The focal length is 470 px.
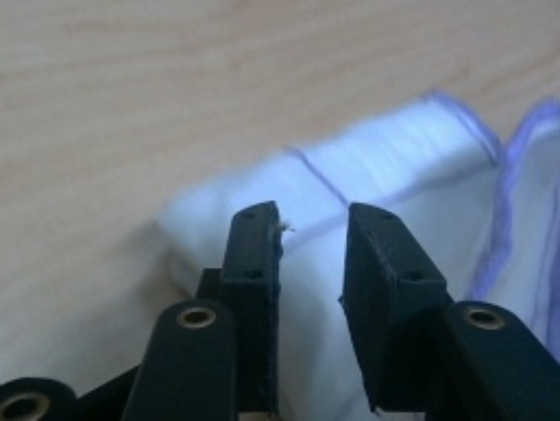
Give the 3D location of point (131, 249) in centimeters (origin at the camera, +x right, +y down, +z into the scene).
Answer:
(-4.6, 1.2, 14.5)

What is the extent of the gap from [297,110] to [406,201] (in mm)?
81

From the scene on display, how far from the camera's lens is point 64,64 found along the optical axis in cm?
18.3

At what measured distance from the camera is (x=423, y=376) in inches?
2.90

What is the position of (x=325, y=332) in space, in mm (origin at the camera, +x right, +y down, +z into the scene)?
(10, 28, 107)

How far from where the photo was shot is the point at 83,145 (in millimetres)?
163

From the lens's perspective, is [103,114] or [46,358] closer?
[46,358]

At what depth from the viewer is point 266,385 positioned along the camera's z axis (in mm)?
75

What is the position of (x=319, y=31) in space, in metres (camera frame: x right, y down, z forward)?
(0.020, -0.093, 0.251)

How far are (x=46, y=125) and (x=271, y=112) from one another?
8.7cm

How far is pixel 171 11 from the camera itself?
0.732 feet

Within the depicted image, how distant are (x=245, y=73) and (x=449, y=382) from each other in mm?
174

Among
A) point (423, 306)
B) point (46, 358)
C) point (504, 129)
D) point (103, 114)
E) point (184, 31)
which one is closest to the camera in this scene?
point (423, 306)

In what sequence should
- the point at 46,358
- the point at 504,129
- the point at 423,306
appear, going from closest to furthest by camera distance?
the point at 423,306
the point at 46,358
the point at 504,129

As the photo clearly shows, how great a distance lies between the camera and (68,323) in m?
0.13

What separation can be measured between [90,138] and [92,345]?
76 millimetres

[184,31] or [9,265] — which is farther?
[184,31]

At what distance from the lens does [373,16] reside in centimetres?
27.8

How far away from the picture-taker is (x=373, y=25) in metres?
0.27

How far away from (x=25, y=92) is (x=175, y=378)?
0.15 meters

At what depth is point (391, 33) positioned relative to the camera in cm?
27.2

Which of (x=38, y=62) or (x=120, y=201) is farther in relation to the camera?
(x=38, y=62)
